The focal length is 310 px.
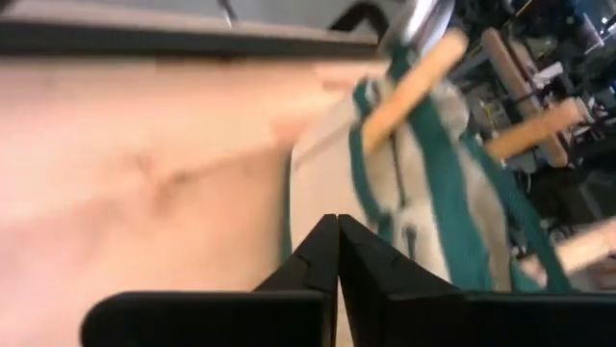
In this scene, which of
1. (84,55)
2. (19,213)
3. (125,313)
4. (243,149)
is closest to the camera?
(125,313)

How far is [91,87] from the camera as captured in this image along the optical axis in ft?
0.717

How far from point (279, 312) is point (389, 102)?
0.641 feet

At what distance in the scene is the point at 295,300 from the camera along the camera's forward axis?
3.5 centimetres

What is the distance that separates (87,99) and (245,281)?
0.564 ft

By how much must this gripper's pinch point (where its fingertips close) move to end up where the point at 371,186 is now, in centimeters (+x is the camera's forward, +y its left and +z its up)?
(9.8, -3.0, 1.3)

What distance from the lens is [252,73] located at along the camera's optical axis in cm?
32.9

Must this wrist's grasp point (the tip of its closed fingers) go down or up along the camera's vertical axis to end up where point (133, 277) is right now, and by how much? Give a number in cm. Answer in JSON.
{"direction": "down", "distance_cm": 4.3}

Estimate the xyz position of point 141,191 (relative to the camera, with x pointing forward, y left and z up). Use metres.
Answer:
(0.214, 0.117, -0.010)

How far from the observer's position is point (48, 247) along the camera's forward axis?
0.577 ft

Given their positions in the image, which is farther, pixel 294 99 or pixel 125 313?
pixel 294 99

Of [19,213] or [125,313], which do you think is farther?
[19,213]

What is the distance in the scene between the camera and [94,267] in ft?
0.603

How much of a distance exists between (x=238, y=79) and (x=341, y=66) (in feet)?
0.649

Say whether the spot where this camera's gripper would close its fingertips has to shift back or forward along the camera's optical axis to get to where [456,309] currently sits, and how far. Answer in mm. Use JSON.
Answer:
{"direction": "back", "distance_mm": 74}

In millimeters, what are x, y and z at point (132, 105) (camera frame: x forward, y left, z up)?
(232, 134, 54)

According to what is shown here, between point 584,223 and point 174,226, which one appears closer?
point 174,226

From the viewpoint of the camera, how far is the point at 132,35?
24.0 centimetres

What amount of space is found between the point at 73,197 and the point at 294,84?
250 millimetres

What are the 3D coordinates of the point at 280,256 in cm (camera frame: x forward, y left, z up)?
(26.5, 2.5, -6.8)

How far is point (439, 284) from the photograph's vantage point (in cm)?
6.0

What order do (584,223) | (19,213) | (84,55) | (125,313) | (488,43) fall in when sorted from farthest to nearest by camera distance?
(488,43) → (584,223) → (84,55) → (19,213) → (125,313)

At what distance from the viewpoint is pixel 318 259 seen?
0.234 ft

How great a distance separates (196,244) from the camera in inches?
8.85

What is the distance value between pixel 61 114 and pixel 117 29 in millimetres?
80

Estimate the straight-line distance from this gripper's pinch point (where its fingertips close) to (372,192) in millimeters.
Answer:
101

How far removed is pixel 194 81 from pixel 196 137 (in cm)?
5.7
